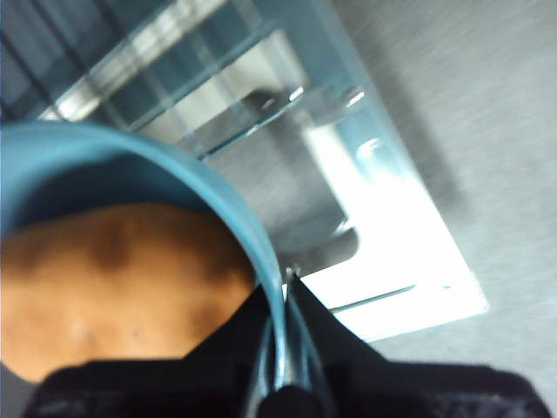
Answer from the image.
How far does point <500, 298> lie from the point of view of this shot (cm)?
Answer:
21.4 cm
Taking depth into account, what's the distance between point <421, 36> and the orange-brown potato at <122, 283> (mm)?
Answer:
164 mm
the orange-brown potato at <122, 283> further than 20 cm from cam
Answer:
Nope
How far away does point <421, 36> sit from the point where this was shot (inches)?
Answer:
7.1 in
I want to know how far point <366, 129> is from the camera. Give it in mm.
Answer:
203 mm
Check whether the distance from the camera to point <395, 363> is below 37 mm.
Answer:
Nope
